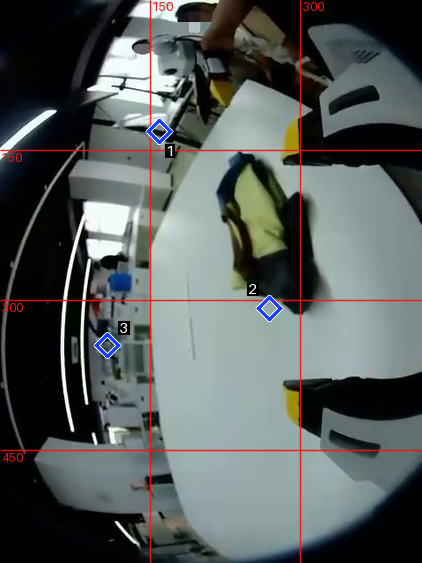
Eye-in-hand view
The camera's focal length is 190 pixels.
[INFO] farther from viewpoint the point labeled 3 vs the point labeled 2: The point labeled 3.
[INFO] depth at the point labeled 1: 69.1 centimeters.
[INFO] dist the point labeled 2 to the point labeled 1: 91.3 centimeters.
